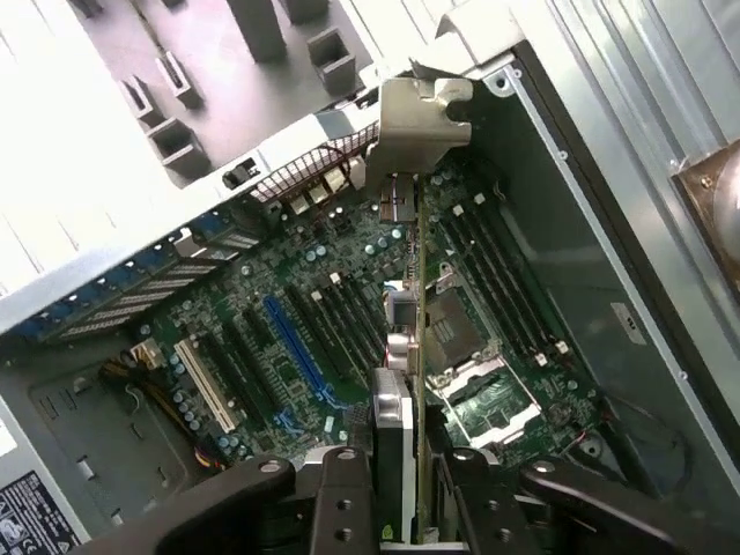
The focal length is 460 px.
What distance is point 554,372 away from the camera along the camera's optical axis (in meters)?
0.397

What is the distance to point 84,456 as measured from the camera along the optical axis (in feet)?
0.911

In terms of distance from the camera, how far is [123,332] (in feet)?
1.269

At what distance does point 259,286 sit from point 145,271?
12.0 cm

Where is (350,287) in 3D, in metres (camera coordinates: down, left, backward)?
(0.004, 0.015, -0.390)

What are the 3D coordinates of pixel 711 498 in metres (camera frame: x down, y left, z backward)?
(0.142, -0.226, -0.297)

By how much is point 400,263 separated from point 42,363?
264mm

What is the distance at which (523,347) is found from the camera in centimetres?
39.3

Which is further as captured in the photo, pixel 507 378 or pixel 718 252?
pixel 718 252

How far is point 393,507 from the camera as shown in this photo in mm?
124

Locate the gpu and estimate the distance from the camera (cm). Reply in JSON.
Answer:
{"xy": [396, 429], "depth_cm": 12.6}

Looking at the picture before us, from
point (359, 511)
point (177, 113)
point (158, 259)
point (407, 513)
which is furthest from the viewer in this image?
point (177, 113)

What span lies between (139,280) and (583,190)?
0.872 ft

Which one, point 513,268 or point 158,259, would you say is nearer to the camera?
point 158,259

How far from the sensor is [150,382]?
0.372m

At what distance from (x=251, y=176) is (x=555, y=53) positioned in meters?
0.327

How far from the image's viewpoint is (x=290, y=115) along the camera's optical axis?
0.403 metres

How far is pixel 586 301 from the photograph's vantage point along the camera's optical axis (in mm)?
331
